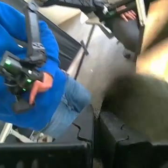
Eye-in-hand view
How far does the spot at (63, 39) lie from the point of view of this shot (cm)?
It's about 247cm away.
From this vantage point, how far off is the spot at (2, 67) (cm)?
The spot at (2, 67) sits about 46cm away.
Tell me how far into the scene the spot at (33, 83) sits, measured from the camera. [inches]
21in.
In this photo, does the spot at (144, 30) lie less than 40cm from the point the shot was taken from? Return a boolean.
false
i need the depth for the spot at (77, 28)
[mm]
Looks like 3143mm.
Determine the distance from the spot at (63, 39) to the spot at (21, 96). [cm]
I'd say 207cm.
